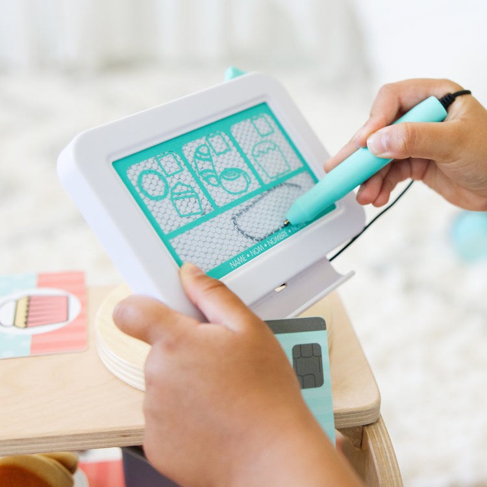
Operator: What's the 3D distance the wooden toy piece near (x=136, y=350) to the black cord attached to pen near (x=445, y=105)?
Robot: 0.198 metres
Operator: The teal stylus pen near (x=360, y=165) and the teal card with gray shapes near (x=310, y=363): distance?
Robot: 0.096 metres
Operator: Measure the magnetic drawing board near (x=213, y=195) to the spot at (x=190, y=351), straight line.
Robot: 0.085 metres
